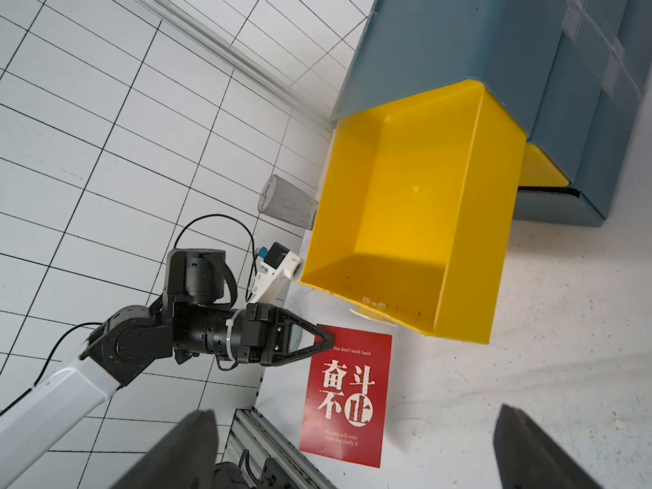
Mirror this picture across its horizontal midline: is the pulled-out yellow plastic drawer at pixel 424,167 now right or left of centre?
a. right
b. left

a

Which side should I shove the pulled-out yellow plastic drawer at pixel 424,167 from, left or right, so it slides out of the frame across the more distant side edge?
a. right
b. left

a

